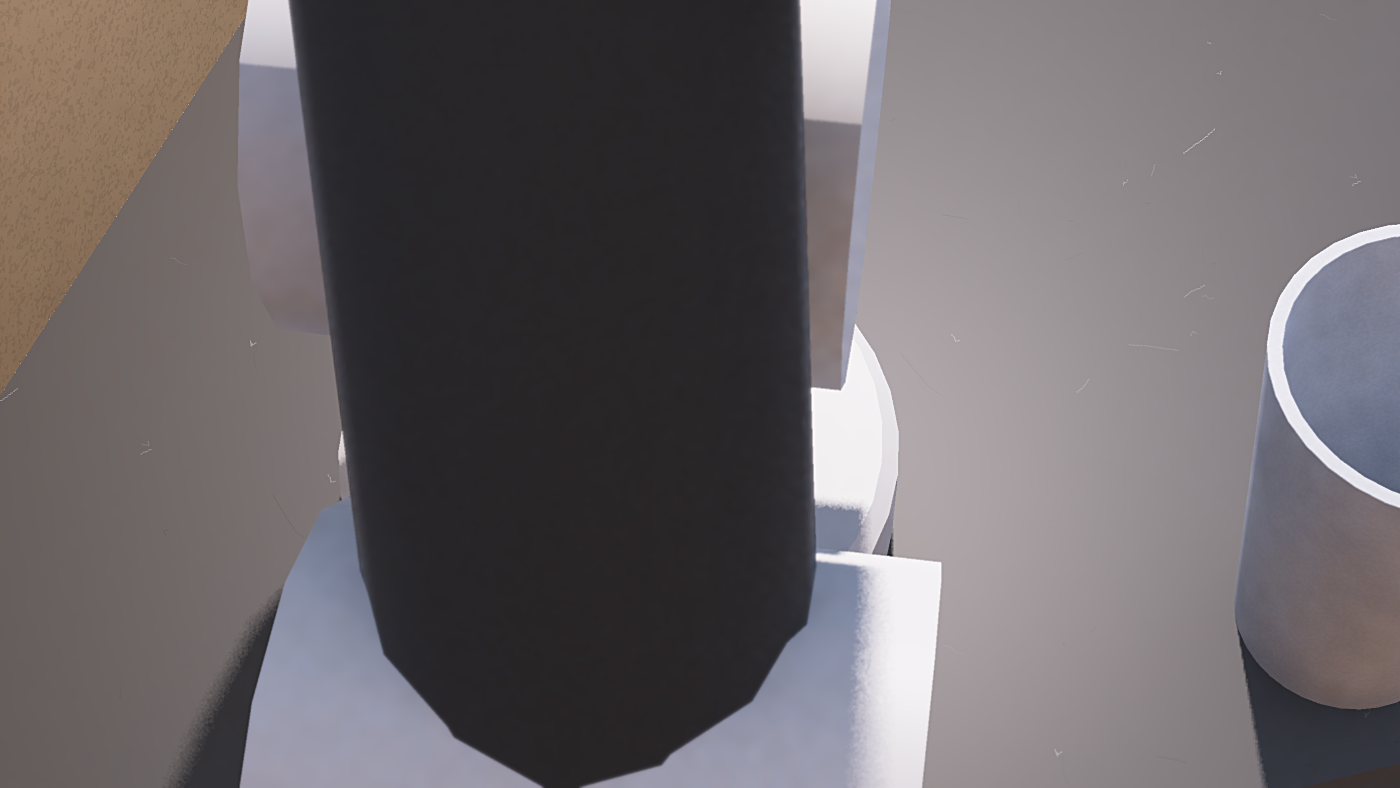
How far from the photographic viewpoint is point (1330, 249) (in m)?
0.500

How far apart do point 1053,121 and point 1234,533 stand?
0.135 metres

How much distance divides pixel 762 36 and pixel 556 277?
46 mm

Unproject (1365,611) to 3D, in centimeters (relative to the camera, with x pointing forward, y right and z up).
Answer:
(50.9, 14.2, -4.6)

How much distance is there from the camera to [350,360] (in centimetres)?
36.9

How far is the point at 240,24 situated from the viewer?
681 millimetres

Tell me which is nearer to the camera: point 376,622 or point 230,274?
point 376,622

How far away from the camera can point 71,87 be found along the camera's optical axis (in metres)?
0.600

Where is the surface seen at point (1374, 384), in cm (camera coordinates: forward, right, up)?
(54.0, 15.2, 0.2)

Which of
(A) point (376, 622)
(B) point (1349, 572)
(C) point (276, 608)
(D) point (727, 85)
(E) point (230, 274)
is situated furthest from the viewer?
(E) point (230, 274)

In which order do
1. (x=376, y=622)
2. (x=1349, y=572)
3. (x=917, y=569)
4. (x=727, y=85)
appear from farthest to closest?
(x=1349, y=572)
(x=917, y=569)
(x=376, y=622)
(x=727, y=85)

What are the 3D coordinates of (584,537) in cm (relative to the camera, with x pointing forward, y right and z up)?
(36.3, -1.8, -2.2)

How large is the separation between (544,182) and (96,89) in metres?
0.309

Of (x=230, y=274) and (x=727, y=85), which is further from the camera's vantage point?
(x=230, y=274)

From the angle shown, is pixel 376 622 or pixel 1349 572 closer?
pixel 376 622

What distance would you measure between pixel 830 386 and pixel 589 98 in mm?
129

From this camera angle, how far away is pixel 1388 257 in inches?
19.95

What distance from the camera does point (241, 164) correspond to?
423 mm

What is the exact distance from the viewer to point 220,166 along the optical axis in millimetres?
652

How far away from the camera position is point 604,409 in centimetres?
35.4

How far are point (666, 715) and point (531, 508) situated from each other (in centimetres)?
4.4

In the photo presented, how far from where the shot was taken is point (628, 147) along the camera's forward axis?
1.104 ft

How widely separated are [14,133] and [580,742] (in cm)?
27.7
